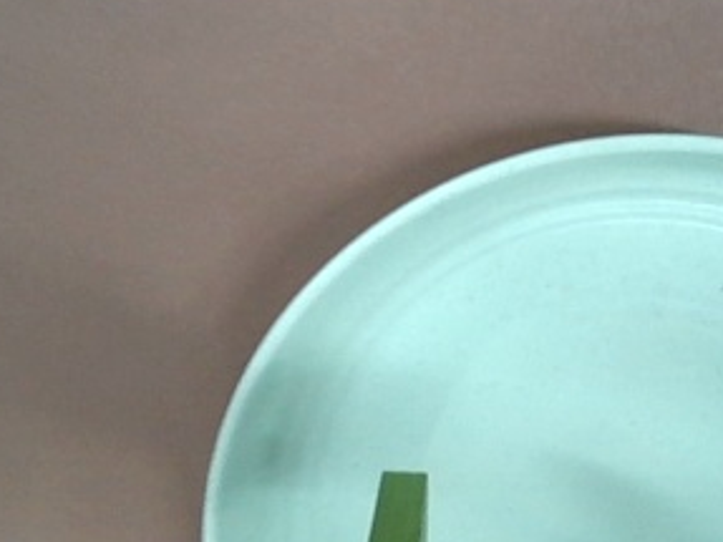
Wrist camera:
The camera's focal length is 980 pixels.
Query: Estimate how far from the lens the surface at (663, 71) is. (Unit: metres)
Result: 0.212
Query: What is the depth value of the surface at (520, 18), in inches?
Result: 8.4
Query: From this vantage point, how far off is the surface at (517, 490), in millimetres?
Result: 235
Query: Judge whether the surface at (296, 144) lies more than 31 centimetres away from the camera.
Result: no
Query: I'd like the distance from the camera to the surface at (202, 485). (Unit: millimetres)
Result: 251
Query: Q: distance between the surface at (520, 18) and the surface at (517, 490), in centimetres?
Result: 11.1
